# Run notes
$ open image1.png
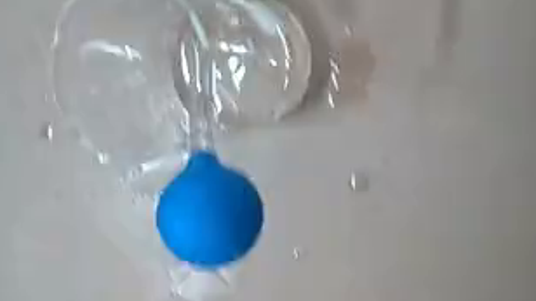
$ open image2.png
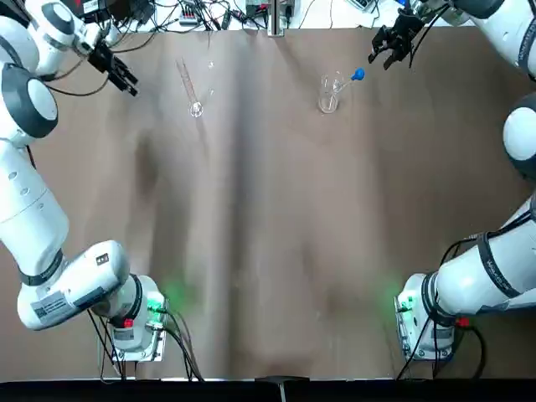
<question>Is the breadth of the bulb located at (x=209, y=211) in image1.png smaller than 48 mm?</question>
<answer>Yes.</answer>
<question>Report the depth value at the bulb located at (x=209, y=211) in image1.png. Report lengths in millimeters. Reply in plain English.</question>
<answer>From where the picture was taken, the bulb located at (x=209, y=211) in image1.png is about 205 mm away.</answer>
